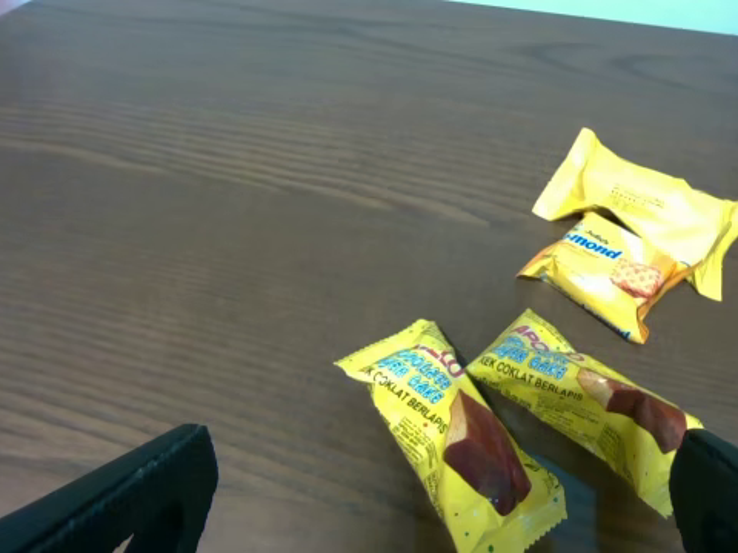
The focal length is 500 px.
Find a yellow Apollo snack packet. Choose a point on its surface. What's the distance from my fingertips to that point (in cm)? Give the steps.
Where the fingertips would meet: pixel (435, 453), depth: about 9.5 cm
Yellow Apollo snack packet: pixel (691, 221), depth: about 27.9 cm
Forward = object depth - fingertip depth = 27.9 - 9.5 = 18.4 cm
Right of the fingertips: about 14.2 cm
Down from the fingertips: about -6.5 cm
Straight-line distance = sqrt(forward^2 + right^2 + down^2) = sqrt(18.4^2 + 14.2^2 + (-6.5)^2) = 24.1 cm
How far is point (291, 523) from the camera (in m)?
0.20
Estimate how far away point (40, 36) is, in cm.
46.7
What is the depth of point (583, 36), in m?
0.51
